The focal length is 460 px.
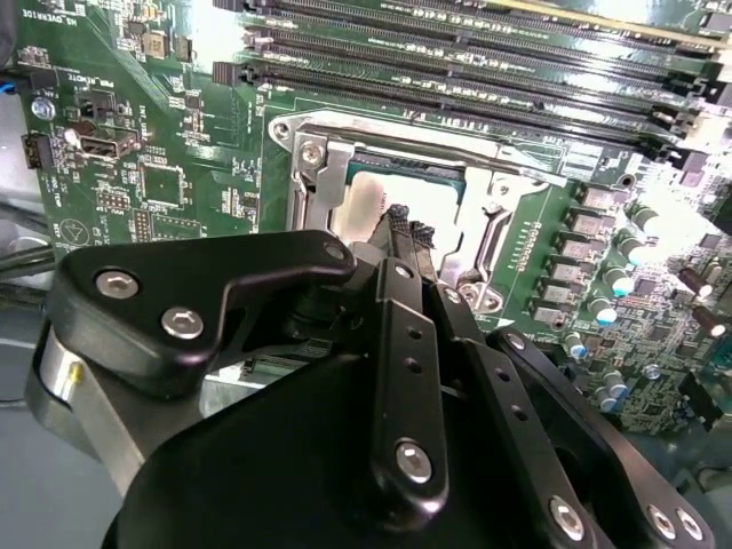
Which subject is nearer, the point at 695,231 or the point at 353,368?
the point at 353,368

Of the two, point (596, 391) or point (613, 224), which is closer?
point (613, 224)

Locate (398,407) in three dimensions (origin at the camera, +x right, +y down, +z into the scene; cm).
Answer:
(0.5, 2.1, 7.0)

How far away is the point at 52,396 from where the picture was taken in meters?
0.076

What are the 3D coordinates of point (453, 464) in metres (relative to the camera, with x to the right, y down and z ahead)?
(0.015, 0.032, 0.075)

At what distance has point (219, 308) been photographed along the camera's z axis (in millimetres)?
78

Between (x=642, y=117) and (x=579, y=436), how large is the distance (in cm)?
11.1

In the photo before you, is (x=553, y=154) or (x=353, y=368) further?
(x=553, y=154)

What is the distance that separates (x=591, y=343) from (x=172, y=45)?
202 mm

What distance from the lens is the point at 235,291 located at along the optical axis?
0.086 meters

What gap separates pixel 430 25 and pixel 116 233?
14.7 cm

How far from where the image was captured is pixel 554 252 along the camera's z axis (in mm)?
179

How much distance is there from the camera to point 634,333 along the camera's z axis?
19.6cm

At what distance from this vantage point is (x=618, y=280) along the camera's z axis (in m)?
0.174

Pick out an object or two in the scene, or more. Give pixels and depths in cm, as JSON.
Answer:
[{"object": "cpu", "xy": [368, 206], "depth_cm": 16.7}]

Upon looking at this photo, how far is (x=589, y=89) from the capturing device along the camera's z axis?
0.481 ft

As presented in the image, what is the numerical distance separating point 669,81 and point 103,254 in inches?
6.53

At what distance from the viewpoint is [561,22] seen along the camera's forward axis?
138 millimetres
